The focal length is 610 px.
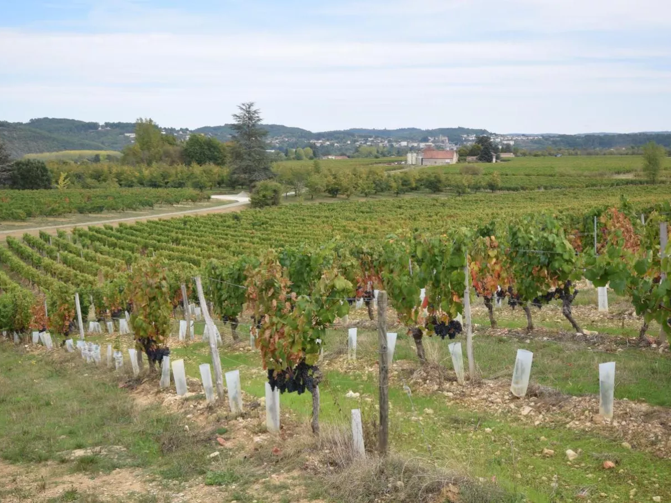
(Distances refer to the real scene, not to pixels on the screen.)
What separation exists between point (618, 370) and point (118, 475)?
21.1 ft

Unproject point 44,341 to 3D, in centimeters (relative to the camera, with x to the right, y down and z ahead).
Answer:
(-966, 299, 2004)

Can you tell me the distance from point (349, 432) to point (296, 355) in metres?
1.19

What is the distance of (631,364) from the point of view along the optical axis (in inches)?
331

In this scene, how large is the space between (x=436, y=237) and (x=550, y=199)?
52154 mm

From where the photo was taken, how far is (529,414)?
7.31 meters

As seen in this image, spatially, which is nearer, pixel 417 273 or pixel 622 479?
pixel 622 479

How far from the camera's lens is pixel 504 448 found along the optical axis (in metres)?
6.43

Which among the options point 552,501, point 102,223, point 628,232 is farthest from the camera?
point 102,223

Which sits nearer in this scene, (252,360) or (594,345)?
(594,345)

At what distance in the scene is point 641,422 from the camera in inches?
258

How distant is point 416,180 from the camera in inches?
3141

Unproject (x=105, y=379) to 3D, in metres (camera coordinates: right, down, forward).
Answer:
(-4.60, 2.56, 12.09)

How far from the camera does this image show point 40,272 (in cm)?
3450

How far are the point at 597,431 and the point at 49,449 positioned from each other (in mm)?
6604

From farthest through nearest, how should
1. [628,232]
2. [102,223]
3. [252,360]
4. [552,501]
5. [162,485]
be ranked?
[102,223] → [628,232] → [252,360] → [162,485] → [552,501]

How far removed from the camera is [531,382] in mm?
8056

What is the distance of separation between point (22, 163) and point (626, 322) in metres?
81.3

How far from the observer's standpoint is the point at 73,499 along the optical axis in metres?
5.99

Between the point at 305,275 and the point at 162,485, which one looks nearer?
the point at 162,485

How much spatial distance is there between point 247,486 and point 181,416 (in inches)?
108

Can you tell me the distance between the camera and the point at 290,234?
40037 millimetres

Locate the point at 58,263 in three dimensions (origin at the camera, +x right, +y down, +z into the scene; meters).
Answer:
(-16.56, 0.70, 36.16)
